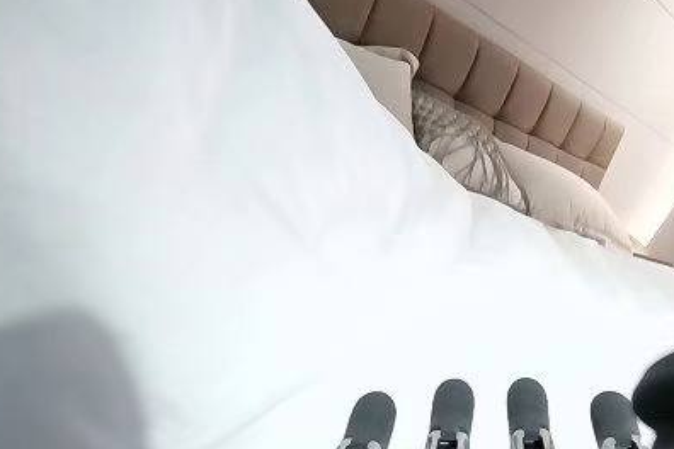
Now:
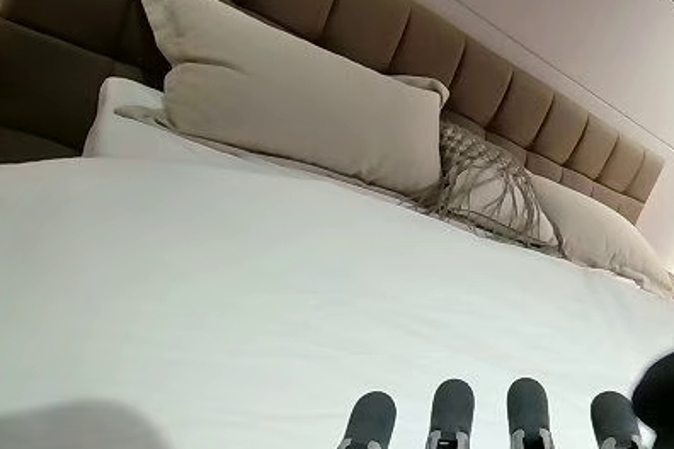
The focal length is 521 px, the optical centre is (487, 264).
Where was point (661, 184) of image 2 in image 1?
[621, 150]
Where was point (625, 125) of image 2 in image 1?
[587, 94]
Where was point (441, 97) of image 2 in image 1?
[411, 67]
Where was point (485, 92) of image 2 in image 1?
[454, 62]
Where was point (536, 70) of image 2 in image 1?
[503, 40]
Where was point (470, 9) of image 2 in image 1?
out of view
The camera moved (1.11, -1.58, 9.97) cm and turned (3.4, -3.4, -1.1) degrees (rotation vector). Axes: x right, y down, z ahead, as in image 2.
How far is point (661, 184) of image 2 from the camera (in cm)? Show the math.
In image 1: (621, 150)
Lens distortion: small
Without the rotation = (621, 150) rotated by (-3.4, 3.4, 1.1) degrees = (655, 183)
Parallax in x = 655 - 661 = -6 px, too small to triangulate
Depth ~ 230.7 cm
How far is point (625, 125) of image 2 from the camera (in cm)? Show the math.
In image 1: (587, 94)
Lens distortion: small
Without the rotation = (587, 94) rotated by (-3.4, 3.4, 1.1) degrees = (620, 128)
Parallax in x = 620 - 625 = -5 px, too small to triangulate
Depth ~ 202.2 cm
